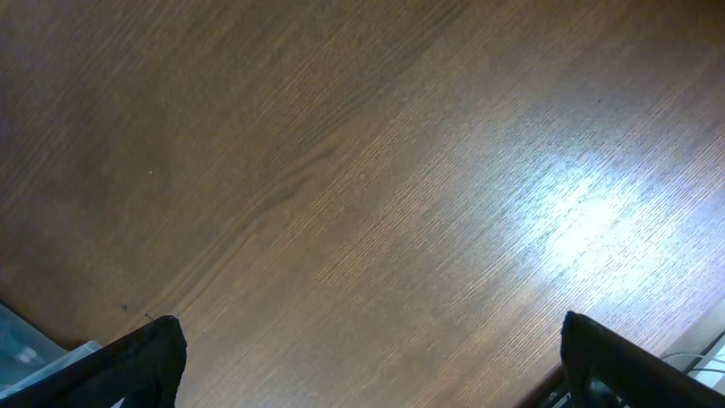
the point at [34, 356] distance to camera	34.1 centimetres.
straight-line distance the point at [412, 188] to the point at [34, 356]	38.6 centimetres.
the point at [239, 353] depth (from camera)	35.2 centimetres.
lens-to-point at [412, 188] distance	33.5 centimetres.
